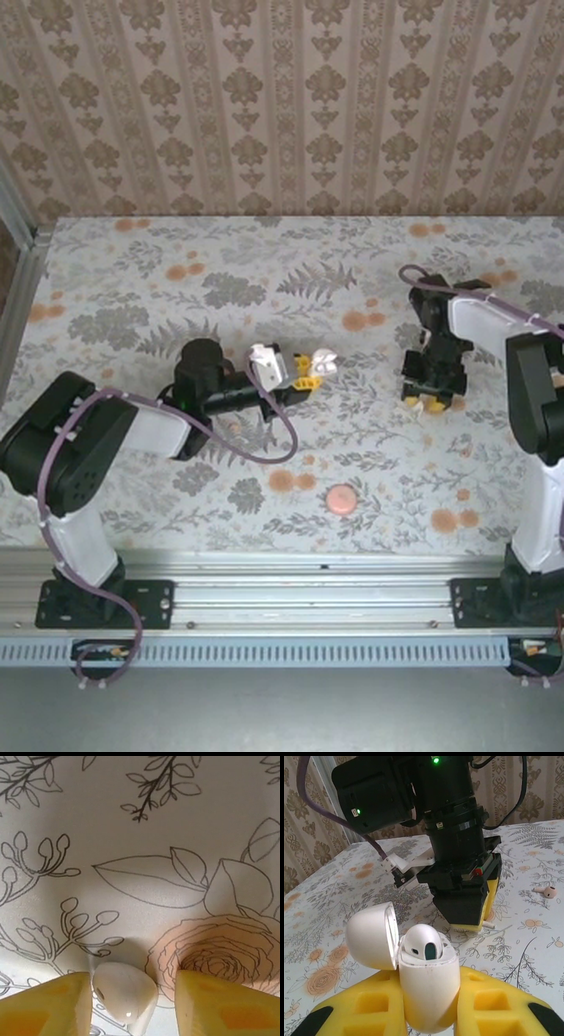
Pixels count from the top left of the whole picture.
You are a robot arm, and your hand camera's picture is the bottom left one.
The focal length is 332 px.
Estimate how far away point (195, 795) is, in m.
0.063
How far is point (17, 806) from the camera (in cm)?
6.7
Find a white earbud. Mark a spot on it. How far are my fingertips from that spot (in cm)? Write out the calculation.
Where the fingertips would meet: pixel (133, 985), depth ~ 9.3 cm
White earbud: pixel (125, 995), depth ~ 8.7 cm
Ahead = object depth - fingertip depth = 8.7 - 9.3 = -0.6 cm
Right of the fingertips ~ -0.2 cm
Down from the fingertips ~ 0.0 cm
Total distance = sqrt(ahead**2 + right**2 + down**2) = sqrt((-0.6)**2 + (-0.2)**2 + 0.0**2) = 0.6 cm
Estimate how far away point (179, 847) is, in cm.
6.9
